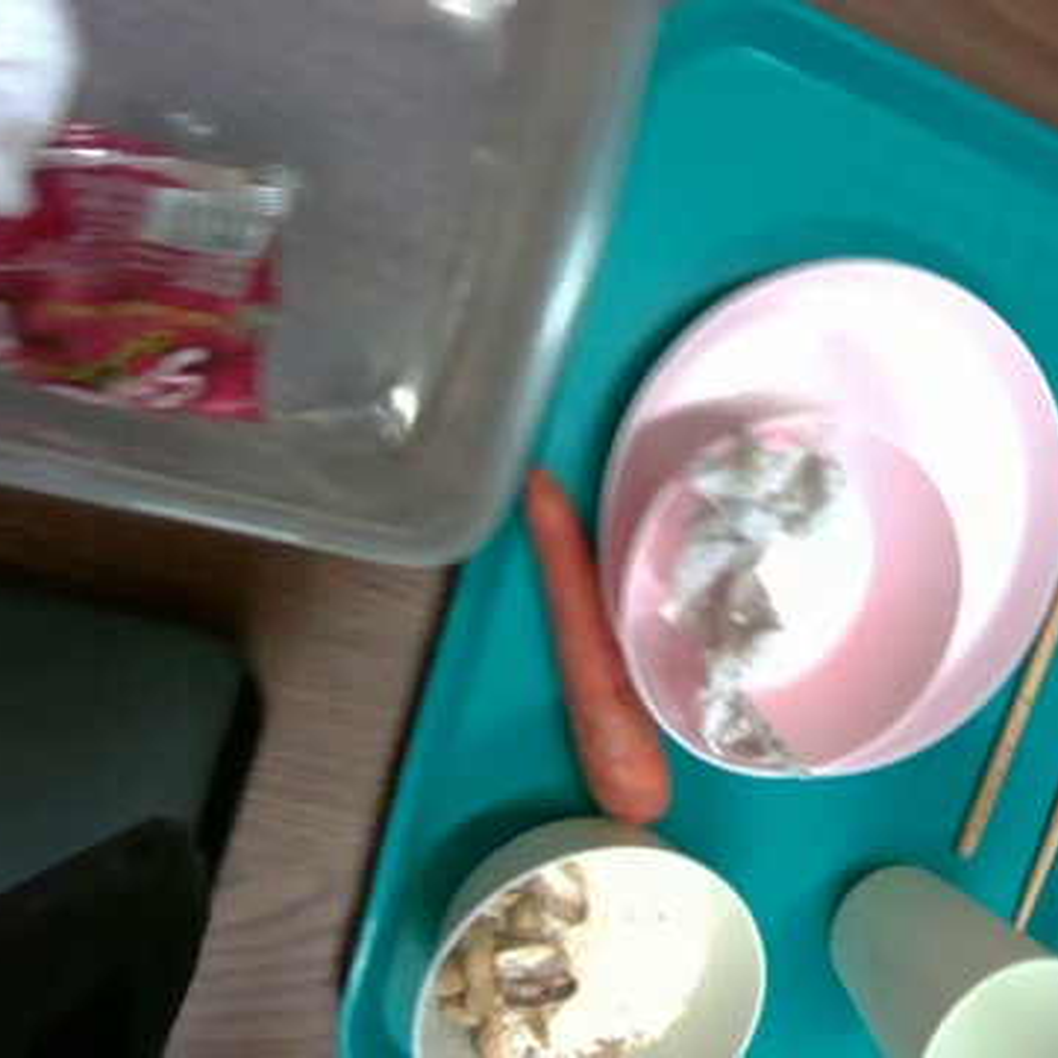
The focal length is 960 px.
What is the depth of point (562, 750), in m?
0.344
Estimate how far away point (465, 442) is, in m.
0.241
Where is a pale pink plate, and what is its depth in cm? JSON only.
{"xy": [865, 342], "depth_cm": 34.3}
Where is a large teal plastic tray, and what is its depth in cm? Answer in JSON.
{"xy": [824, 151], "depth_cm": 33.3}
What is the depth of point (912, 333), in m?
0.342
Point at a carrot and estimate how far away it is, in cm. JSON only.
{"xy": [615, 733], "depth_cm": 31.8}
